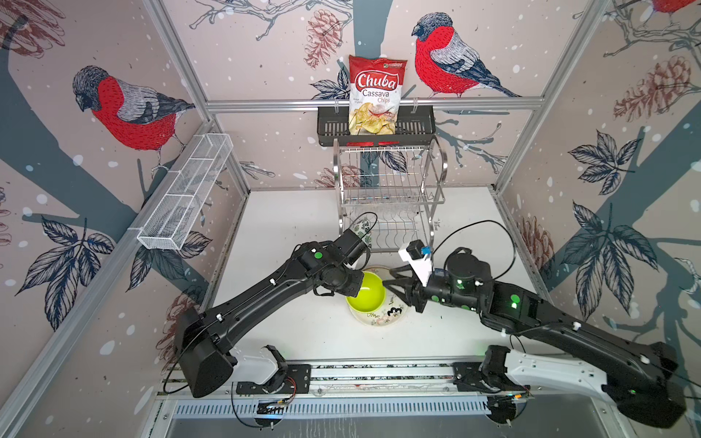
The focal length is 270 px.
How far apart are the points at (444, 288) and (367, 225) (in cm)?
49.3
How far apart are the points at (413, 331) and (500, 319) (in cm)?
42.4
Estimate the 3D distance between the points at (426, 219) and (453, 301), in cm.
44.3
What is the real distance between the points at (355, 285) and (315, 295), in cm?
11.8
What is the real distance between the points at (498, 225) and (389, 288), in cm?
28.4
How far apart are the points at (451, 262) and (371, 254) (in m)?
0.186
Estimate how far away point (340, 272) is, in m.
0.551
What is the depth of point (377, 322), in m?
0.818
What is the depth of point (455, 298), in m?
0.525
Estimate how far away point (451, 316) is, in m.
0.859
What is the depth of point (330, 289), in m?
0.677
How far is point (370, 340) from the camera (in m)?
0.816
